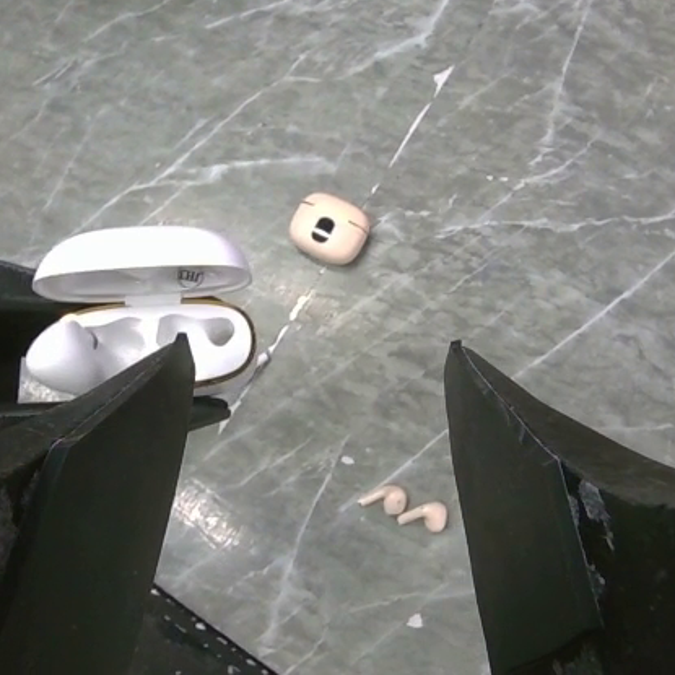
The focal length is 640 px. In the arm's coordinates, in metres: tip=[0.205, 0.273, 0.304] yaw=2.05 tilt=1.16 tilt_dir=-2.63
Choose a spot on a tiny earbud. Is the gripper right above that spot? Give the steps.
Tiny earbud: pixel (396, 500)
Where the gripper would land: (374, 429)
Gap right in the image ≈ 0.013 m
Gap up in the image ≈ -0.045 m
Image right, in the arm's axes = (cos(yaw), sin(yaw)) = (cos(2.05), sin(2.05)) = (-0.461, 0.887)
Image up, in the arm's axes = (-sin(yaw), cos(yaw)) = (-0.887, -0.461)
Move = gap right × image right + gap up × image up = 0.013 × (-0.461, 0.887) + (-0.045) × (-0.887, -0.461) = (0.034, 0.032) m
New position = tip + move = (0.205, 0.273) + (0.034, 0.032) = (0.239, 0.305) m
Length of the move = √(0.034² + 0.032²) = 0.047 m
Lined up (within 0.02 m)? 0.047 ≥ 0.02, so no
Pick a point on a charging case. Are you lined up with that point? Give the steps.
Charging case: pixel (160, 277)
Where the gripper would land: (374, 429)
Gap right in the image ≈ -0.040 m
Gap up in the image ≈ 0.022 m
Image right, in the arm's axes = (cos(yaw), sin(yaw)) = (cos(2.05), sin(2.05)) = (-0.461, 0.887)
Image up, in the arm's axes = (-sin(yaw), cos(yaw)) = (-0.887, -0.461)
Move = gap right × image right + gap up × image up = -0.040 × (-0.461, 0.887) + 0.022 × (-0.887, -0.461) = (-0.001, -0.046) m
New position = tip + move = (0.205, 0.273) + (-0.001, -0.046) = (0.204, 0.227) m
Length of the move = √((-0.001)² + (-0.046)²) = 0.046 m
Lined up (within 0.02 m)? 0.046 ≥ 0.02, so no
